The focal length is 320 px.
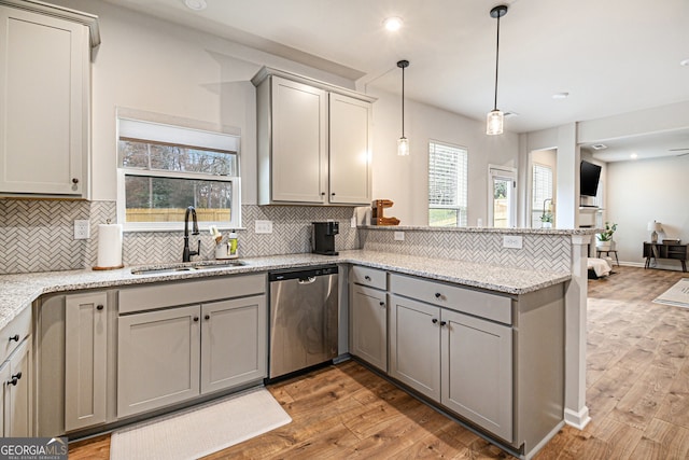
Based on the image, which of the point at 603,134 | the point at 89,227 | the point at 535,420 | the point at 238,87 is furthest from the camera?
the point at 603,134

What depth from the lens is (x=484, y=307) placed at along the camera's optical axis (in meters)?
1.82

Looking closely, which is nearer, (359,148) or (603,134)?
(359,148)

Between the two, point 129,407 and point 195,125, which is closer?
point 129,407

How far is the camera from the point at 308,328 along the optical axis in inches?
105

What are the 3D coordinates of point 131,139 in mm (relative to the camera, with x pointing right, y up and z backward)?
(-1652, 703, -2523)

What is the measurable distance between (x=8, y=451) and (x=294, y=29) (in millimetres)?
3055

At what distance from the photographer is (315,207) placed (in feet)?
11.3

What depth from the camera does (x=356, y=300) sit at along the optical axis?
9.28 ft

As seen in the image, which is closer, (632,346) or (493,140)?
(632,346)

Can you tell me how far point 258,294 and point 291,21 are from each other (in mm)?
2173

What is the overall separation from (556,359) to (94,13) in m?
3.93

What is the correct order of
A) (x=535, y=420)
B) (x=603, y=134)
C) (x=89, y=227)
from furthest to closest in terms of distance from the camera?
(x=603, y=134) > (x=89, y=227) > (x=535, y=420)

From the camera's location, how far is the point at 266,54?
311 cm

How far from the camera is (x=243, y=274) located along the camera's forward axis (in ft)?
7.78

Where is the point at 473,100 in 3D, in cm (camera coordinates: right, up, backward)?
(173, 174, -437)

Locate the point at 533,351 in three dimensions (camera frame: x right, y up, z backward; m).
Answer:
(1.04, -0.67, -1.78)

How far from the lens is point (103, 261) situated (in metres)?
2.25

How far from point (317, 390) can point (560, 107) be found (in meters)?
4.95

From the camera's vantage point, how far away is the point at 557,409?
1995 millimetres

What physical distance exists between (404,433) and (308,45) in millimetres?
3169

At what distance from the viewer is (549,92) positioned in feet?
13.4

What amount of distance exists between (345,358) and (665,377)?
2.63 meters
